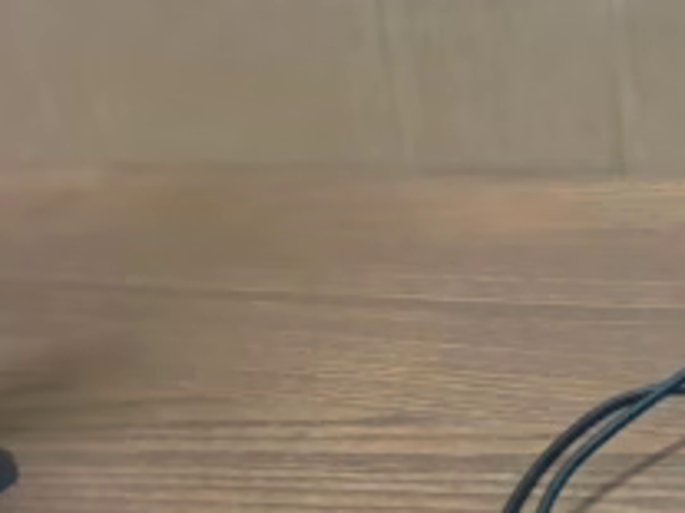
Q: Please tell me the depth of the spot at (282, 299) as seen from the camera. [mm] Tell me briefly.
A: Somewhere near 573 mm.
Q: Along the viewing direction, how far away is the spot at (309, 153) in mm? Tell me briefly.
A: Approximately 735 mm.
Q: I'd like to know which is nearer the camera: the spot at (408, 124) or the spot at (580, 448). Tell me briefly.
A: It's the spot at (580, 448).
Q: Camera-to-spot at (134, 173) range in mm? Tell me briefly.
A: Around 786 mm.
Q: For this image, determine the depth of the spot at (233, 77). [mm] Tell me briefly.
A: Close to 737 mm.
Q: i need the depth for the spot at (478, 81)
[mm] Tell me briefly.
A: Around 656 mm.
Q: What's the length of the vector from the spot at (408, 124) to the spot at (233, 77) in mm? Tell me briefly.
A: Roughly 127 mm.
